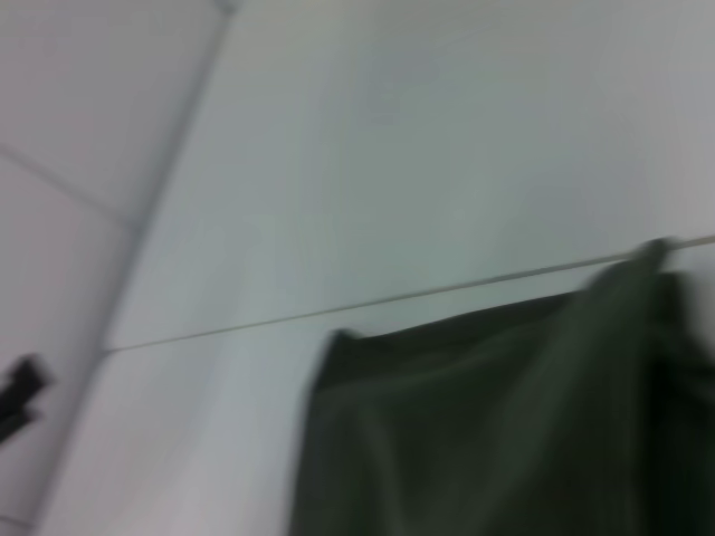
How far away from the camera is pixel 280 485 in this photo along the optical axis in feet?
1.576

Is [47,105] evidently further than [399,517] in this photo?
Yes

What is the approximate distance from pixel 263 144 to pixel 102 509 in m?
0.408

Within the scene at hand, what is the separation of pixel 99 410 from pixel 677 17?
650 millimetres

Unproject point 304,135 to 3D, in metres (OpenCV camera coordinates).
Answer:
(-0.062, -0.141, 0.707)

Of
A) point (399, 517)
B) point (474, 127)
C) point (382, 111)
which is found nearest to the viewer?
point (399, 517)

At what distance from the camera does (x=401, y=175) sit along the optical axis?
1.825 feet

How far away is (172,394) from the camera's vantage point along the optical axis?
25.30 inches

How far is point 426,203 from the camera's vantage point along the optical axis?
517 millimetres

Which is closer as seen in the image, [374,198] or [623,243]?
[623,243]

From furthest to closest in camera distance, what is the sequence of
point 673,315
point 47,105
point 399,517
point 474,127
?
point 47,105 → point 474,127 → point 399,517 → point 673,315

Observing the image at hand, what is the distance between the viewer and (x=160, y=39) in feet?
3.117

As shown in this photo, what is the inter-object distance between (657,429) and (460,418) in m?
0.115

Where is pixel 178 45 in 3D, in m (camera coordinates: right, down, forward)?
(-0.264, -0.320, 0.969)

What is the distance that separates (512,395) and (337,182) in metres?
0.300

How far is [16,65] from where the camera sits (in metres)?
0.811

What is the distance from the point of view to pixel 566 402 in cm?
35.8

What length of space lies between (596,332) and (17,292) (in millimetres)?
680

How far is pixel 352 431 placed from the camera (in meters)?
0.449

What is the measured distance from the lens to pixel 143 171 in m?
0.919

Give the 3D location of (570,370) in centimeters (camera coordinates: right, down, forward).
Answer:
(11.1, 5.4, 36.6)

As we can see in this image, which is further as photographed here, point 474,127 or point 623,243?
point 474,127

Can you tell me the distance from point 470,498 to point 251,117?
57.8 centimetres
